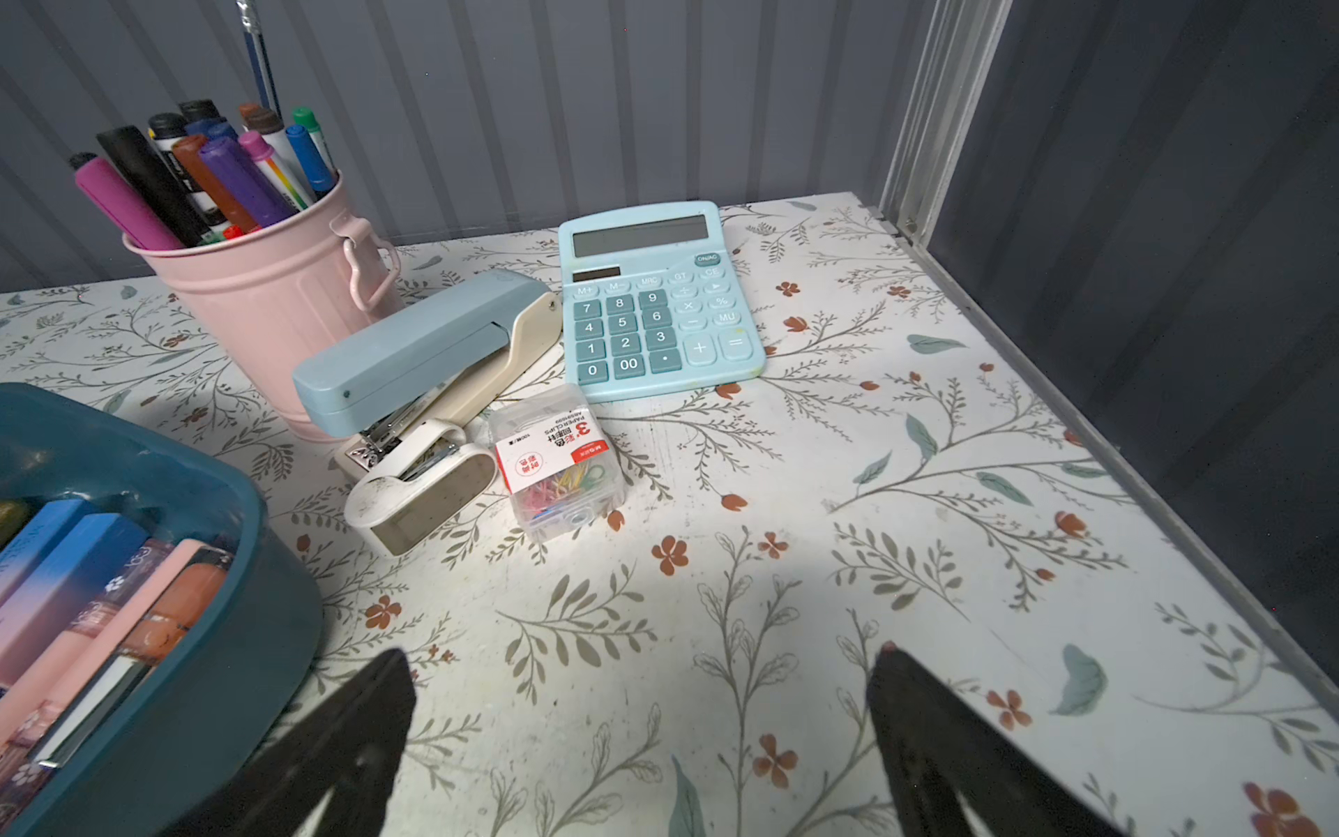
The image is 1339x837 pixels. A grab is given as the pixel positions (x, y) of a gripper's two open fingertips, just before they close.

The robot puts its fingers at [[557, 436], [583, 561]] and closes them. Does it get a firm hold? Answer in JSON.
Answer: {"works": false, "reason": "finger_hits_object"}

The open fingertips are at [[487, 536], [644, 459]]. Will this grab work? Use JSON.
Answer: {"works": true}

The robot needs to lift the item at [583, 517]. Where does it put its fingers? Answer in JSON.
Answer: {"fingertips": [[506, 543], [591, 400]]}

